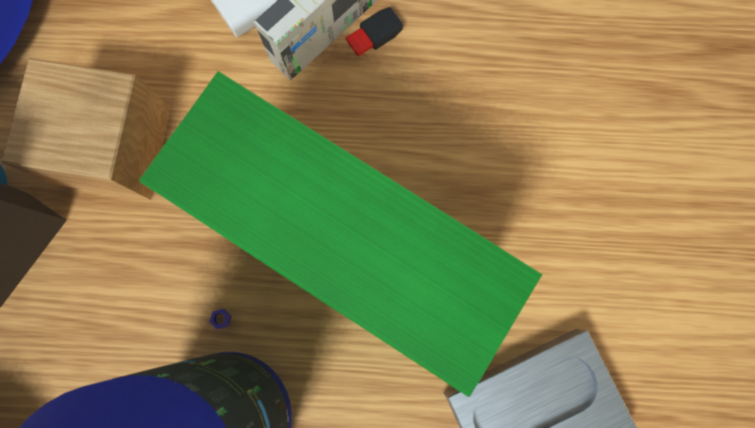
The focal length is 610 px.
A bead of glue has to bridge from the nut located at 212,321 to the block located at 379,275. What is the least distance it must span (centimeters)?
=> 3.6cm
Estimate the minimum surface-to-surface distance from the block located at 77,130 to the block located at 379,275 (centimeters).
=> 4.5cm
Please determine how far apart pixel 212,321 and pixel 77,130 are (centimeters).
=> 11.8cm
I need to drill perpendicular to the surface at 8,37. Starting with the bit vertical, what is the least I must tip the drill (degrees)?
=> 10°
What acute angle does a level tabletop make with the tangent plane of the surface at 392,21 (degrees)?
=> 6°
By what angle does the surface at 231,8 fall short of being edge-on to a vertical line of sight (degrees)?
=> 90°
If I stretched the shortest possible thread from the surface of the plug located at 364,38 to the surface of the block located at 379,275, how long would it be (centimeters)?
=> 7.6cm
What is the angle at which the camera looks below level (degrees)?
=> 81°
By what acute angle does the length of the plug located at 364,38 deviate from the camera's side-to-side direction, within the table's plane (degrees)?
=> 35°
